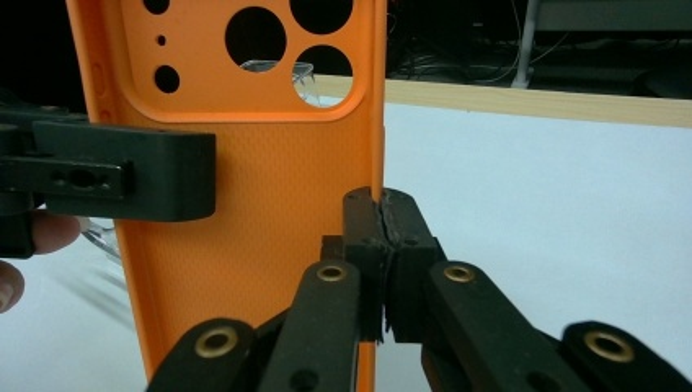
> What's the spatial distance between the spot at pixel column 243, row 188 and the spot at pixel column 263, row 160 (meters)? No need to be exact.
0.01 meters
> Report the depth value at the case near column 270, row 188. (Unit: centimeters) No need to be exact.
10 centimeters
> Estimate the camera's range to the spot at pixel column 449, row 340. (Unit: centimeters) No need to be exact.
6 centimeters
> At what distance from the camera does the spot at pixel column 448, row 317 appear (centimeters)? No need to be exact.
6 centimeters
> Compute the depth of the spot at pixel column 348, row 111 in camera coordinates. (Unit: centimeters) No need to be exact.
9 centimeters
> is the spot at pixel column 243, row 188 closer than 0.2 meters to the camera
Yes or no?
yes
